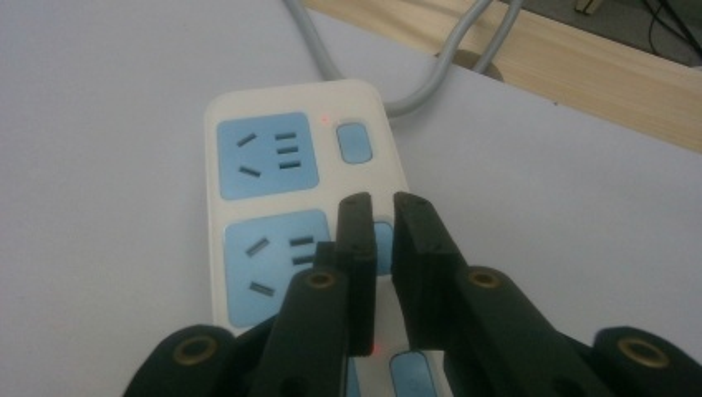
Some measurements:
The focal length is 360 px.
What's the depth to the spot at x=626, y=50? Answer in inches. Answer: 9.5 in
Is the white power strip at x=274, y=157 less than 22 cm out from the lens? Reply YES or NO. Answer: YES
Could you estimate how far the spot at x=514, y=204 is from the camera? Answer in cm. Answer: 16.4 cm
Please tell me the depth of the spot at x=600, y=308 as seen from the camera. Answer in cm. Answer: 14.6 cm
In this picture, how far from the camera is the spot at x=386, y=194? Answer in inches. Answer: 5.1 in
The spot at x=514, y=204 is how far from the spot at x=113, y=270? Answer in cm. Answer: 17.1 cm
